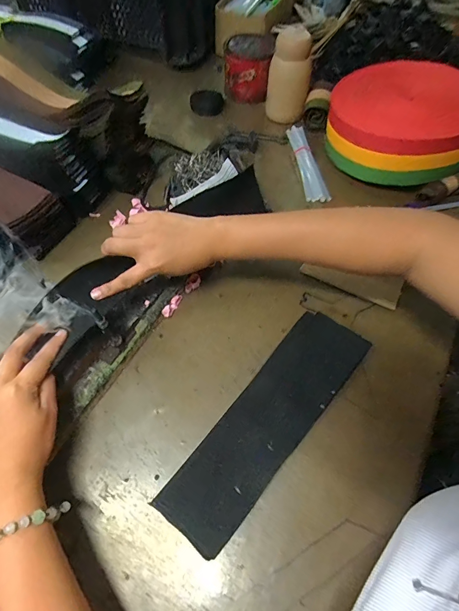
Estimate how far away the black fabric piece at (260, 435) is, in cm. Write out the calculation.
Edges: (341, 324), (183, 535)
True size ≈ 29.7 cm
Size in the image = sqrt((341 - 183)^2 + (535 - 324)^2) = 264 px
Focal length ≈ 350 px
Distance = focal length * true size / size in the image = 350 * 29.7 / 264 = 39.4 cm
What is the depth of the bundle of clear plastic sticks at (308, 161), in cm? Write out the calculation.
Edges: (291, 126), (322, 203)
True size ≈ 14.5 cm
Size in the image = sqrt((322 - 291)^2 + (203 - 126)^2) = 83 px
Distance = focal length * true size / size in the image = 350 * 14.5 / 83 = 61.1 cm
